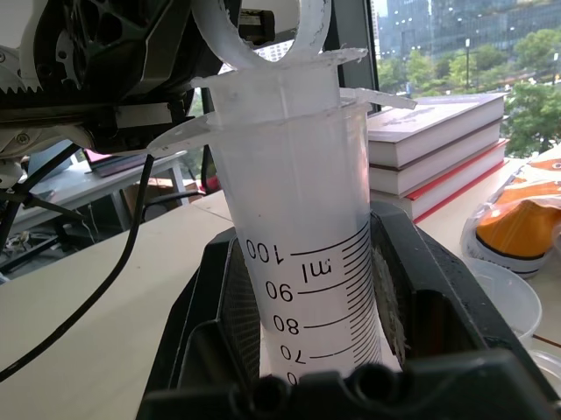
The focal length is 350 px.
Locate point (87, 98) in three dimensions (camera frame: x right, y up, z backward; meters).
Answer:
(-0.056, 0.033, -0.103)

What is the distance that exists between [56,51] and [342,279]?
0.390 feet

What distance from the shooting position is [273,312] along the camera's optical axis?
0.269 ft

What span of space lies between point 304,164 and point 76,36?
0.086 metres

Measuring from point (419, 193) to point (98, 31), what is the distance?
36.8 centimetres

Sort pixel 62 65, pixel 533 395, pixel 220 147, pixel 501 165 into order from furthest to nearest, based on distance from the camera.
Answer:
pixel 501 165
pixel 62 65
pixel 220 147
pixel 533 395

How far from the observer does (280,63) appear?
64 millimetres

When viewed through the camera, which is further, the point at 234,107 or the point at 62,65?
the point at 62,65

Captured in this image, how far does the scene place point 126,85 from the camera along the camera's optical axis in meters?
0.101

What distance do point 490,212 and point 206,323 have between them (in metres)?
0.304

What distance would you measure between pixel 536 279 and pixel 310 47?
0.337m

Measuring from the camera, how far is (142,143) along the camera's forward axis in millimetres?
118

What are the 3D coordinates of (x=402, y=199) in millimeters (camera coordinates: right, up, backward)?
(143, 11, -398)

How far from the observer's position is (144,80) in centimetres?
9.5

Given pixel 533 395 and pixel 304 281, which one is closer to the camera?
pixel 533 395

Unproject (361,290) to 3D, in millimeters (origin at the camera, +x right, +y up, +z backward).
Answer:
(20, -19, -81)

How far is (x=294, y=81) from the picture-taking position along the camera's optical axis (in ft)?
0.212

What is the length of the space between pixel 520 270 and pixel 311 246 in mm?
278

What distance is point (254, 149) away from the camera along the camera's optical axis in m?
0.067

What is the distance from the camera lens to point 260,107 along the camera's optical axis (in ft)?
0.217

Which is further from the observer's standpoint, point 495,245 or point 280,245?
point 495,245

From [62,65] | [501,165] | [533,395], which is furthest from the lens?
[501,165]

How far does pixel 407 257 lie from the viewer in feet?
0.221
